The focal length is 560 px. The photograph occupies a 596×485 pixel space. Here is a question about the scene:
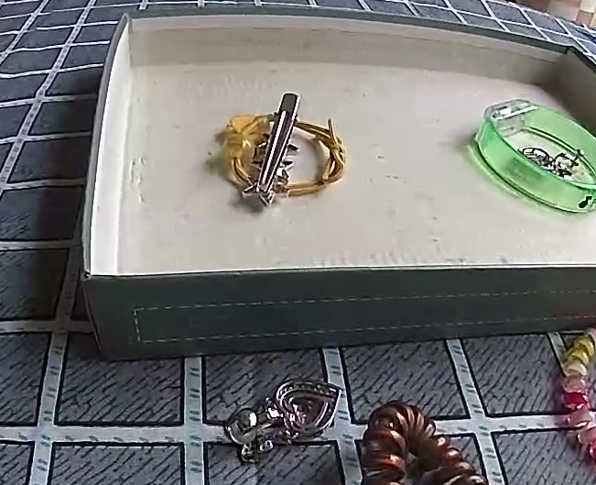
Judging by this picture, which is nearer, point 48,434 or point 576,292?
point 48,434

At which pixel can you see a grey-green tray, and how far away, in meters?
(422, 321), 0.173 meters

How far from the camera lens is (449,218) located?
227 millimetres

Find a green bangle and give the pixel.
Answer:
(546, 159)

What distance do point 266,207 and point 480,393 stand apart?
0.105 metres

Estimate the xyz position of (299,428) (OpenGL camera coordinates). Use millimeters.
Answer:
(1, -51, -149)

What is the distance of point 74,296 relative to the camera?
0.179 meters

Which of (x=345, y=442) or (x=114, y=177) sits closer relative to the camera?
(x=345, y=442)

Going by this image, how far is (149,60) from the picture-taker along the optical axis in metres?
0.303

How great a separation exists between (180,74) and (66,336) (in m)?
0.181

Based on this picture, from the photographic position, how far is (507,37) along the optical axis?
338 mm

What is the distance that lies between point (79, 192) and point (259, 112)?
0.098 metres

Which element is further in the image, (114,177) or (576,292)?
(114,177)

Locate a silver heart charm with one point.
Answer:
[286,421]

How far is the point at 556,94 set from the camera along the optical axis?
351mm

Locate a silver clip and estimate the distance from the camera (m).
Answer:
[281, 149], 0.230 m

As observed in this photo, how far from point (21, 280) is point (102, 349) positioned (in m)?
0.050

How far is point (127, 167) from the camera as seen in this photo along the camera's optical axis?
0.233 m

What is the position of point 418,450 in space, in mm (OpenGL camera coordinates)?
(34, -56, -146)

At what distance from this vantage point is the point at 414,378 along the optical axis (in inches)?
6.70

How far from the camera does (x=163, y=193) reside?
22.1 centimetres
